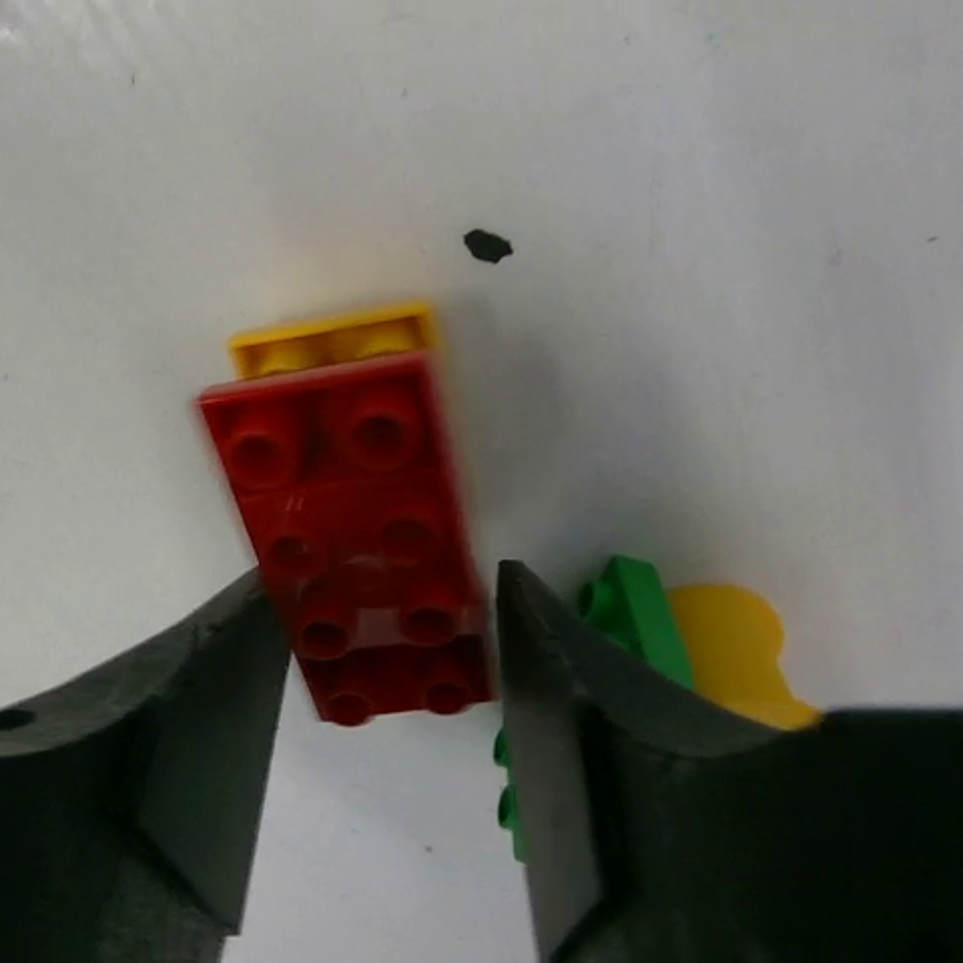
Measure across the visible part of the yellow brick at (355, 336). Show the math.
Physical span ~ 3.6 cm
Opposite edges: (233, 357), (437, 323)
Apparent span = sqrt((437 - 233)**2 + (357 - 323)**2) = 207 px
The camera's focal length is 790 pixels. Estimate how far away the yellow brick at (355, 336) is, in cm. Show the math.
Depth = focal length * physical span / apparent span = 790 * 3.6 / 207 = 13.7 cm
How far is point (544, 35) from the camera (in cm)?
11.1
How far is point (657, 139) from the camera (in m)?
0.118
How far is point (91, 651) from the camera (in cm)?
18.1
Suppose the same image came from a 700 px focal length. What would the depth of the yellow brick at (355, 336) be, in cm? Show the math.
Depth = focal length * physical span / apparent span = 700 * 3.6 / 207 = 12.2 cm
